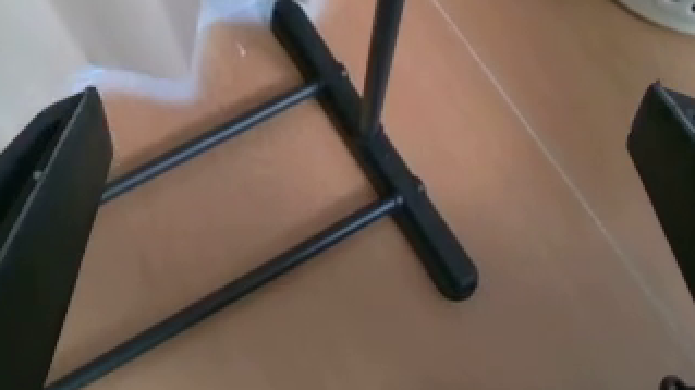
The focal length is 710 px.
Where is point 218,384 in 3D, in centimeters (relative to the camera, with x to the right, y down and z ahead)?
(-12.8, 18.7, 72.4)

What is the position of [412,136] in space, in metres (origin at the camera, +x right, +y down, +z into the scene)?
(0.075, -0.070, 0.825)

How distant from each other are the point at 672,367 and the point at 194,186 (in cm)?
53.5

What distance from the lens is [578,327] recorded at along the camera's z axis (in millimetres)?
760

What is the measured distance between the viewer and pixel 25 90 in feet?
2.36

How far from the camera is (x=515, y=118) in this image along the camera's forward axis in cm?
83.8

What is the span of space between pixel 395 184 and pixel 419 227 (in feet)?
0.17

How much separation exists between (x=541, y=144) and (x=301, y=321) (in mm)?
339

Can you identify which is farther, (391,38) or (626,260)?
(626,260)

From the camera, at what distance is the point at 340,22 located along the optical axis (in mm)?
877

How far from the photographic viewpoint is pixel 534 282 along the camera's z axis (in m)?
0.77

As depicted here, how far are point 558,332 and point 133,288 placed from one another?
0.44m

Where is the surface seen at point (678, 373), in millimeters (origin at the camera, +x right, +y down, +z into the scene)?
(336, 180, 749)

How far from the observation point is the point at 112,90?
2.726 ft

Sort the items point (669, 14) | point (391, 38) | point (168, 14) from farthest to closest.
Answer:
1. point (669, 14)
2. point (168, 14)
3. point (391, 38)

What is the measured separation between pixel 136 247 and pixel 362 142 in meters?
0.27

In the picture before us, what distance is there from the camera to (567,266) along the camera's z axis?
0.78m

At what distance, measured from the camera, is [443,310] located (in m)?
0.76

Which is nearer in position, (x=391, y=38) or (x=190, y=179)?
(x=391, y=38)

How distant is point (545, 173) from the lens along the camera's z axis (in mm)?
817

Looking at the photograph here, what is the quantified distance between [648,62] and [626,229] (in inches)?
8.76

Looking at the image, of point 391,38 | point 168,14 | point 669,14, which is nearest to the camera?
point 391,38
